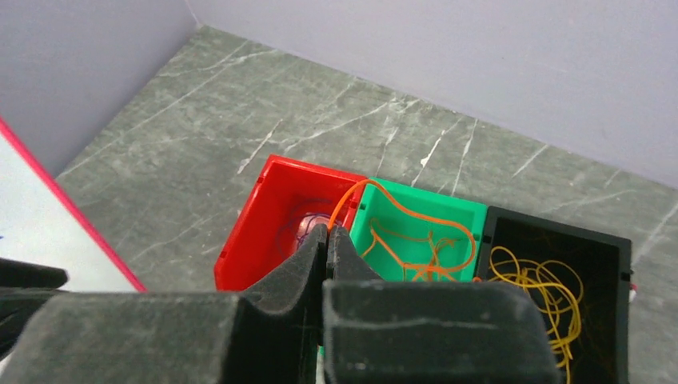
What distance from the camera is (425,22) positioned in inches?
15.55

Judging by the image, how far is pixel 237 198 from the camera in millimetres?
476

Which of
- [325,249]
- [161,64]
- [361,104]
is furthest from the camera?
[161,64]

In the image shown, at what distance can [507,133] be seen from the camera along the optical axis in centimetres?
45.2

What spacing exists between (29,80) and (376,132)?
503 millimetres

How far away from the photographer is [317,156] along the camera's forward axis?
48.5cm

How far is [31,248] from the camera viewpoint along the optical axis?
309mm

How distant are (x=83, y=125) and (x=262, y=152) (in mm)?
331

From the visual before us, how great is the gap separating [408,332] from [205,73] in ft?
2.15

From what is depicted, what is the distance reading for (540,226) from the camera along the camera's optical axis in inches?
12.41

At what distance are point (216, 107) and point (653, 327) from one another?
615 mm

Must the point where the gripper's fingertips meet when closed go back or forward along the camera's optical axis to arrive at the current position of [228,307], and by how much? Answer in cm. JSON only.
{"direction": "back", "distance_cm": 11.7}

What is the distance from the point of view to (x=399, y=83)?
50.0 cm

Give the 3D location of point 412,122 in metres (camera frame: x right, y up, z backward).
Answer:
(0.094, 0.094, -0.483)

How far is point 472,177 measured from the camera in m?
0.43

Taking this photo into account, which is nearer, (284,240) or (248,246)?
(248,246)

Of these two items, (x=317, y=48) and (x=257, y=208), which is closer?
(x=257, y=208)

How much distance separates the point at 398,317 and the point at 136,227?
0.54 m

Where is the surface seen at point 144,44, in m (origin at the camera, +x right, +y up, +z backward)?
(-0.357, 0.259, -0.610)

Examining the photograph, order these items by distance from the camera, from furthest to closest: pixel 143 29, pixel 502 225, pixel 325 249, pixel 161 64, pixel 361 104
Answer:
pixel 161 64
pixel 143 29
pixel 361 104
pixel 502 225
pixel 325 249

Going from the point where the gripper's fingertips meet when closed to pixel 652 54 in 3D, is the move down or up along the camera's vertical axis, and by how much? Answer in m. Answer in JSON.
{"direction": "up", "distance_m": 0.135}

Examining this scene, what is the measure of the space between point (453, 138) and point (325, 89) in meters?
0.21

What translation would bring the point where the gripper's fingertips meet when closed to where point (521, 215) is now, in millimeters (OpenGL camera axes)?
(170, -5, -172)

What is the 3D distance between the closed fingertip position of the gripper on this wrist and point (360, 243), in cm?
20.7

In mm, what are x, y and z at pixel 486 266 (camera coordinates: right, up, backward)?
(126, -67, -308)

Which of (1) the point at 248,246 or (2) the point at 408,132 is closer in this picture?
(1) the point at 248,246

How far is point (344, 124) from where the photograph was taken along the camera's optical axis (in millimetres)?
500
